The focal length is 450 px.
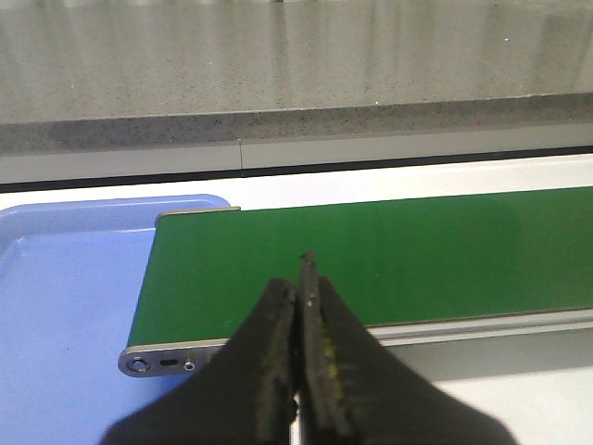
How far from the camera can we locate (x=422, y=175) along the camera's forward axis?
60.6cm

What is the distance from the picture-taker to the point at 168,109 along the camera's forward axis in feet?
1.844

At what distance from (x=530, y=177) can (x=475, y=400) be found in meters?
0.343

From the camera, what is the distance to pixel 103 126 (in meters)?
0.549

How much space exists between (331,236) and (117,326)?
20.4cm

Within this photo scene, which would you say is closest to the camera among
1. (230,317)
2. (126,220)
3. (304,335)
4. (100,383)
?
(304,335)

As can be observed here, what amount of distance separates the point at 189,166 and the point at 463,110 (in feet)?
1.193

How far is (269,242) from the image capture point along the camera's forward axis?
0.396 metres

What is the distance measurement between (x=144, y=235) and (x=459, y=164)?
0.420 m

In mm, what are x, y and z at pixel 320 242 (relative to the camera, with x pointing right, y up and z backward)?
(20, -35, -395)

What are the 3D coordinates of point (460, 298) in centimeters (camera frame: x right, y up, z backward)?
(12.1, -7.2, -33.9)

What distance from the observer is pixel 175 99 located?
23.11 inches

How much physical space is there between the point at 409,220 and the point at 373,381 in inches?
14.17

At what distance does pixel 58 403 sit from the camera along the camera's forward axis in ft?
1.123

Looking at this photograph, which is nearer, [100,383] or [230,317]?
[230,317]

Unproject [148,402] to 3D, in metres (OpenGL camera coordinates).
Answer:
(-0.110, -0.148, -0.338)

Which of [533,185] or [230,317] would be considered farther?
[533,185]

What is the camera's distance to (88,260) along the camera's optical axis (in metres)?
0.475

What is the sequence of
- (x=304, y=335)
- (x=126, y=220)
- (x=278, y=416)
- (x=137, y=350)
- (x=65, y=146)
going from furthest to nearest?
1. (x=65, y=146)
2. (x=126, y=220)
3. (x=137, y=350)
4. (x=304, y=335)
5. (x=278, y=416)

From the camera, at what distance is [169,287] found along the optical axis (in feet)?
1.156

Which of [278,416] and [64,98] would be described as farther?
[64,98]

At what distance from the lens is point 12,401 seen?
343mm

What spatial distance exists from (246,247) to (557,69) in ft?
1.757
